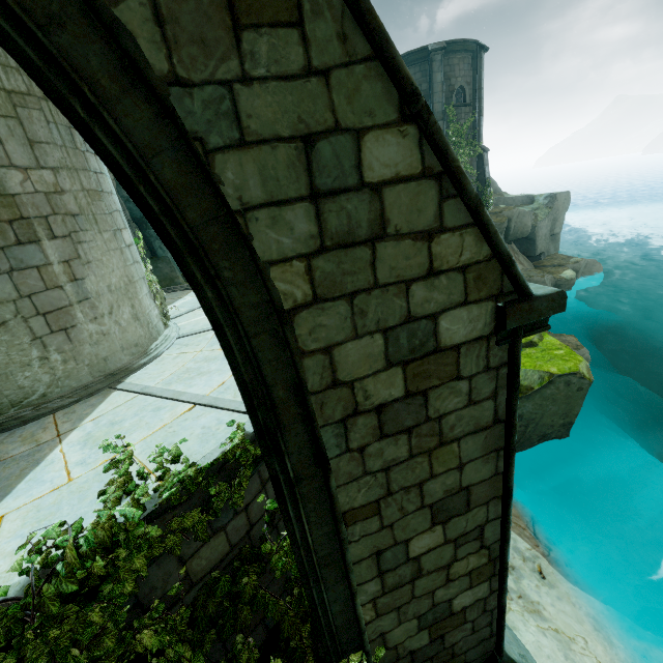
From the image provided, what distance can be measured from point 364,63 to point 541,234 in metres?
27.7

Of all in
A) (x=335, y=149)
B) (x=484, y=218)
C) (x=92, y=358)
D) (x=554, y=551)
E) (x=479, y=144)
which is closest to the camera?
(x=335, y=149)

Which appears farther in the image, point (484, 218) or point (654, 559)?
point (654, 559)

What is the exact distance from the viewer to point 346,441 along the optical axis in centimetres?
246

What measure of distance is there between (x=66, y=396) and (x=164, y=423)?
261cm

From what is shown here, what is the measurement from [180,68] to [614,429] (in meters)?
15.8

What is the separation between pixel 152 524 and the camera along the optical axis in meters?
3.28

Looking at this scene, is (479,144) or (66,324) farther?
(479,144)

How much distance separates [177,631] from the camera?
353 centimetres

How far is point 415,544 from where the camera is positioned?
3.09m

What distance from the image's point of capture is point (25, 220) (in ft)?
18.2

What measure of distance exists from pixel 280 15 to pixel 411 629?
17.0ft

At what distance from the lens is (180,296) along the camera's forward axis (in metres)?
13.4

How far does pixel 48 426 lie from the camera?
5516 mm

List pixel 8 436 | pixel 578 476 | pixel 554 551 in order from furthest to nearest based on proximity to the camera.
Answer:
pixel 578 476
pixel 554 551
pixel 8 436

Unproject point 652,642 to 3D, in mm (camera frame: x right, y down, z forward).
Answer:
(5618, 5455, 5809)

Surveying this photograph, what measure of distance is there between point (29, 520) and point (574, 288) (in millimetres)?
28261

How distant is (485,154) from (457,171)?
975 inches

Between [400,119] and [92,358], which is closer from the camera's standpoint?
[400,119]

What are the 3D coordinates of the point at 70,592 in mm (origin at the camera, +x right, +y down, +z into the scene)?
(-2230, 2230, 2838)

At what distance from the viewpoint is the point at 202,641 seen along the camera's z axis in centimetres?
357

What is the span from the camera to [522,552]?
687 centimetres

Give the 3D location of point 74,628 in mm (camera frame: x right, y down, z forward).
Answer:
(-2149, 2478, 2768)
